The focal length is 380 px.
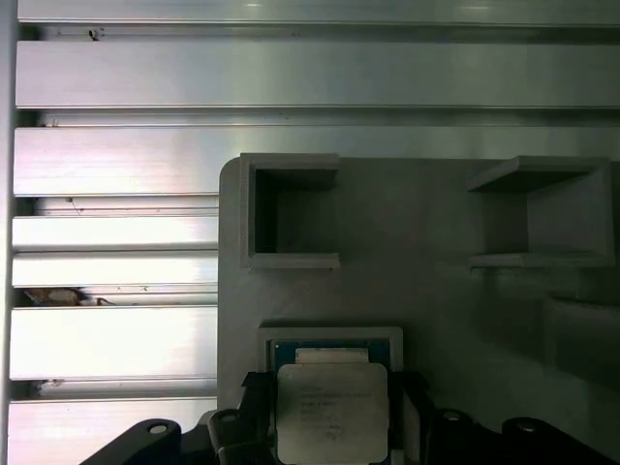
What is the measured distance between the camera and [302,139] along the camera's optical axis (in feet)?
0.56

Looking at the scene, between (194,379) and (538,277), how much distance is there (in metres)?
0.16

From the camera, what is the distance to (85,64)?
0.17 m

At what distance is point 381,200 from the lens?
166 mm

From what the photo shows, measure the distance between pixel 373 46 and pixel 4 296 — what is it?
198 millimetres

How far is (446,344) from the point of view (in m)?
0.16

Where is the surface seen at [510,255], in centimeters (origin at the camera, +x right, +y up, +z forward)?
(7.3, -0.7, 13.9)

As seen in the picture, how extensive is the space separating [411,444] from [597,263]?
87 mm

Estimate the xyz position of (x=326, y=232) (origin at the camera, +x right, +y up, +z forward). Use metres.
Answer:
(0.007, 0.002, 0.164)

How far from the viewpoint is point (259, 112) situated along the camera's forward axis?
0.17m

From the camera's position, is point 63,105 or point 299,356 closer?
point 299,356

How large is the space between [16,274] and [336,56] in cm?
17.2

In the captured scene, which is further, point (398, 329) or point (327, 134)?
point (327, 134)

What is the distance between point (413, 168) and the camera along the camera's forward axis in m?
0.17

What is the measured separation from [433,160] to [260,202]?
3.23 inches

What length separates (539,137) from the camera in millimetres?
176

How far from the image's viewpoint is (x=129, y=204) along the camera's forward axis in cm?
17.1

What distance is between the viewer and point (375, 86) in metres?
0.17

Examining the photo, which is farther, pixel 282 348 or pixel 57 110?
pixel 57 110

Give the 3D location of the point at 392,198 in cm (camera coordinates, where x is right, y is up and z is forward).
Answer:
(3.6, 1.7, 16.6)

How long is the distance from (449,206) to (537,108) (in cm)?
6.6
